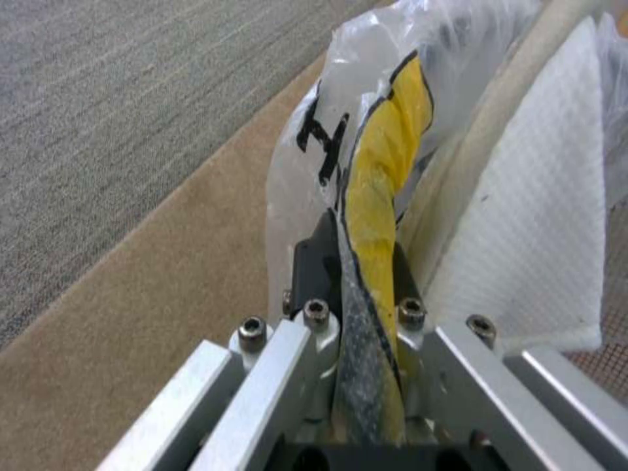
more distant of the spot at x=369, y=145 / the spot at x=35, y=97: spot at x=35, y=97
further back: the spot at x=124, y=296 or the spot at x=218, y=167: spot at x=218, y=167
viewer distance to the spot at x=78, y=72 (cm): 56.9
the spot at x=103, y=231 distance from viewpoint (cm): 44.1
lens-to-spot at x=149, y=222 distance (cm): 46.1
